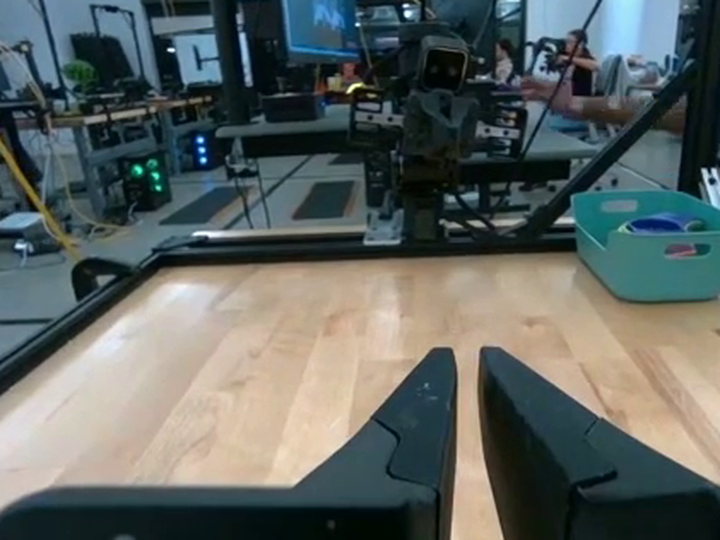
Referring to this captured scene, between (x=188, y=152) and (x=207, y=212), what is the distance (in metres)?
1.47

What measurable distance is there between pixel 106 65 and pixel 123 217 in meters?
1.31

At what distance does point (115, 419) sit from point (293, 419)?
0.14m

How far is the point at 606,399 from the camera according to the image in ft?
1.31

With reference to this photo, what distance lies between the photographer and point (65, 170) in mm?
4529

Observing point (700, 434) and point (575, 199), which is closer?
point (700, 434)

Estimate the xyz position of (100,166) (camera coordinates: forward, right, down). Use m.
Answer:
(4.673, -2.062, -0.824)

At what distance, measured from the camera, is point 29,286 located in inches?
132.52

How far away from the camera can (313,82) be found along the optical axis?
120.1cm

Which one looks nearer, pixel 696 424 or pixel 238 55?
pixel 696 424

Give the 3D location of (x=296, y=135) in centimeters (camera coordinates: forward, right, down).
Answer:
(111.1, -12.0, -26.2)

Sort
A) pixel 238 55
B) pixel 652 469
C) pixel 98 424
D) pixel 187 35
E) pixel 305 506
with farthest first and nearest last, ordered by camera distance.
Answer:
pixel 187 35
pixel 238 55
pixel 98 424
pixel 652 469
pixel 305 506

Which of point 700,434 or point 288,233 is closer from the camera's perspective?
point 700,434

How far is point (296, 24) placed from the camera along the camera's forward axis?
1.08 meters

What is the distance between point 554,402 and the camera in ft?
0.26

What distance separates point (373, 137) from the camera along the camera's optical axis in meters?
0.57

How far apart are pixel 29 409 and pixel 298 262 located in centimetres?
37.1

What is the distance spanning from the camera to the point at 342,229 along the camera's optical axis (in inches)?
32.72

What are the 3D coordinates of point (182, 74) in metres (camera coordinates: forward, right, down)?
(5.306, -1.612, -1.793)

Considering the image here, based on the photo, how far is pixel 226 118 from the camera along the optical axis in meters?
1.19

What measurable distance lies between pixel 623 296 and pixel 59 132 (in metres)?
4.79

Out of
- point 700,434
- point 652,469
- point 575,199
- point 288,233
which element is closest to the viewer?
point 652,469

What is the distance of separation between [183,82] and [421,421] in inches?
227.74
